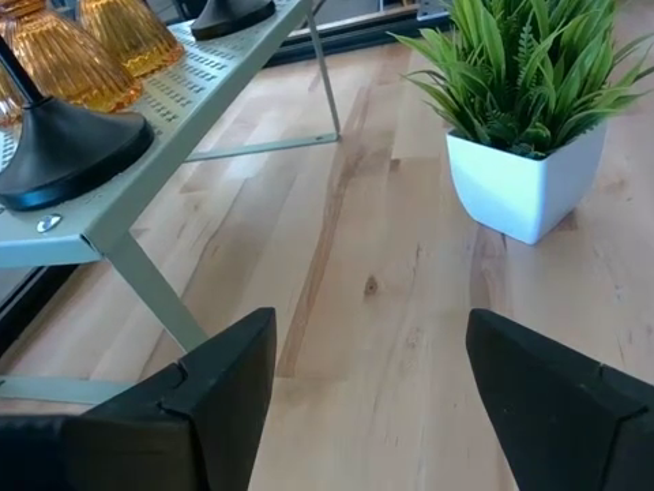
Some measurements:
> I'm trying to figure out if the spot at (161, 132) or the spot at (215, 228) is closer to the camera. Which?
(a) the spot at (215, 228)
(b) the spot at (161, 132)
(b) the spot at (161, 132)
> Estimate how far from the lens the spot at (196, 452) is.
(a) 60mm
(b) 36mm
(a) 60mm
> What distance separates the spot at (161, 132) from the spot at (116, 340)?
(a) 108mm
(b) 176mm
(c) 66mm
(d) 289mm
(b) 176mm
> am i right that the spot at (48, 319) is further from camera than the spot at (79, 373)
(a) No
(b) Yes
(b) Yes
> Distance of the spot at (215, 228) relative to the spot at (79, 373)?
(a) 241mm
(b) 153mm
(b) 153mm
> What's the 3D distance the spot at (48, 319) to the spot at (116, 295)?
(a) 30mm
(b) 57mm
(c) 110mm
(d) 213mm
(b) 57mm
